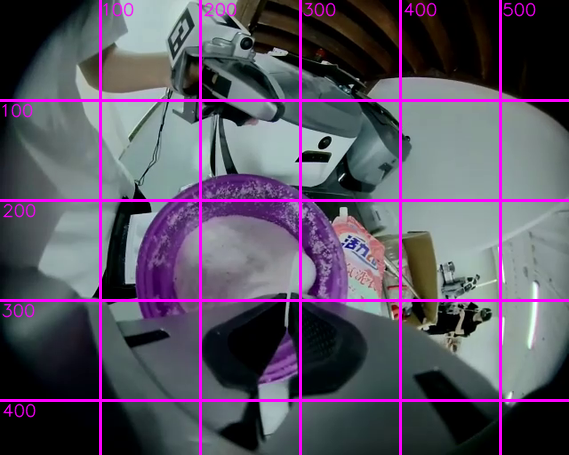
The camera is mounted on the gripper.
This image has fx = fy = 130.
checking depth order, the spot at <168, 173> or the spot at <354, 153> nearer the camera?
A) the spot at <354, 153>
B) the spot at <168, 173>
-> A
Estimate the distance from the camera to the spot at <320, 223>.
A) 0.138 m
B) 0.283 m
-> A
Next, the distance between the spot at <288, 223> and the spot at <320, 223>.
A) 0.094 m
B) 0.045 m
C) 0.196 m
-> B
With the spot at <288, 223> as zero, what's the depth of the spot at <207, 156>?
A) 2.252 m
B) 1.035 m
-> B
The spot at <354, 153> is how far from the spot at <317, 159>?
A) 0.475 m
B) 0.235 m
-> A
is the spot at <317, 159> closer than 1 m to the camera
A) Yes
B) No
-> A
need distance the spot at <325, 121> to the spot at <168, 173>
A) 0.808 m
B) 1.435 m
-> B
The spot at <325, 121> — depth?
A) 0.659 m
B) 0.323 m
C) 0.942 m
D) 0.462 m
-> B
